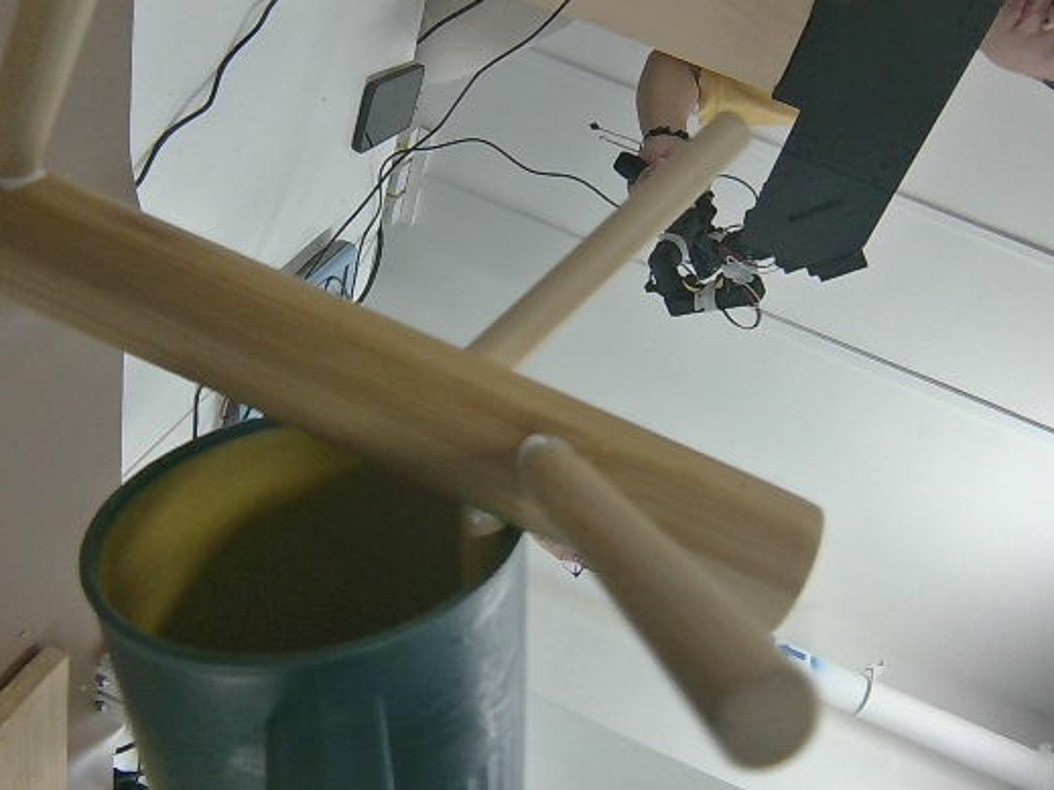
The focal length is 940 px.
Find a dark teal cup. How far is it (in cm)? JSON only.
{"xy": [258, 545], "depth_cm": 18.4}
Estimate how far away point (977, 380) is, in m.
2.455
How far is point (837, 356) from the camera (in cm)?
253.6
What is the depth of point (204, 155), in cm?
73.3
